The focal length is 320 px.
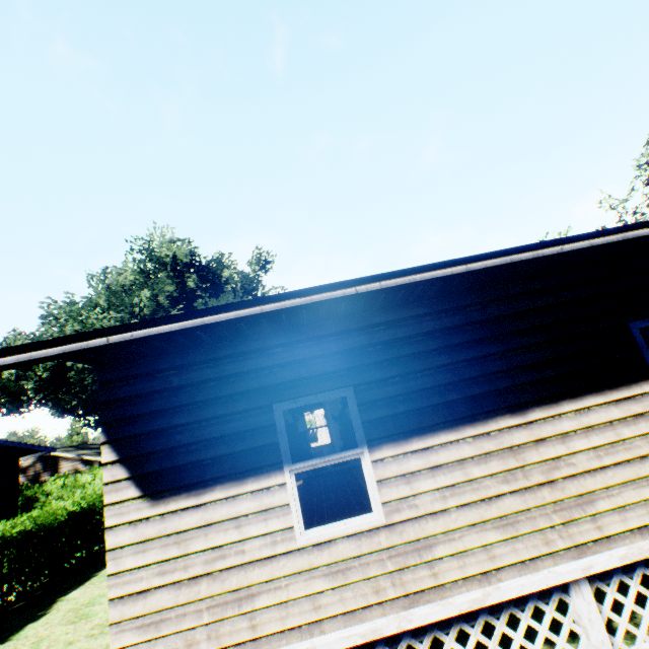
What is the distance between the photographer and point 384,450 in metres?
3.99

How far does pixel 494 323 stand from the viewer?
14.7ft

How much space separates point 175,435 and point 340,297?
8.71ft

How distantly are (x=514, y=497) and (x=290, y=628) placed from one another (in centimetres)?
293

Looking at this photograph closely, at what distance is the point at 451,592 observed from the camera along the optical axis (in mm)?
3617

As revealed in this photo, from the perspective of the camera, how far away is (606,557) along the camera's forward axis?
3.66 meters

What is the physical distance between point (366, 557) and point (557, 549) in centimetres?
222

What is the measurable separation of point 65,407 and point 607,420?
38458 millimetres

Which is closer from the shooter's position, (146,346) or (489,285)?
(146,346)

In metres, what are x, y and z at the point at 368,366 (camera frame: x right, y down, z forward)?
(0.58, 0.55, 4.26)

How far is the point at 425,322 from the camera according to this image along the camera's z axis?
444 cm

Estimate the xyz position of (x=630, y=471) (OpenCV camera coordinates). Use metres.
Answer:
(3.78, 1.81, 4.02)

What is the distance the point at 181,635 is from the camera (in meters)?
3.44

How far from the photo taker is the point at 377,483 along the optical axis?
389 centimetres

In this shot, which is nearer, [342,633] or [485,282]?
[342,633]

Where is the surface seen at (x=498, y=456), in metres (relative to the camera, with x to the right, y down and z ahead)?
(2.15, 1.64, 4.01)

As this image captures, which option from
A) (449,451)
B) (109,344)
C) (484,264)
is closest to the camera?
(109,344)

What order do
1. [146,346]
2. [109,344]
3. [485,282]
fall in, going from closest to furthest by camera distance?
[109,344]
[146,346]
[485,282]

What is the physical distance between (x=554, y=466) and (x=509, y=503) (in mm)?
739

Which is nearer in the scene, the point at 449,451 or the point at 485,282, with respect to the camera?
the point at 449,451

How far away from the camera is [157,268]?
37469mm

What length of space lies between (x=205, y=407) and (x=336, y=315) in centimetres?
202

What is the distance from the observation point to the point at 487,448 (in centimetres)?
403
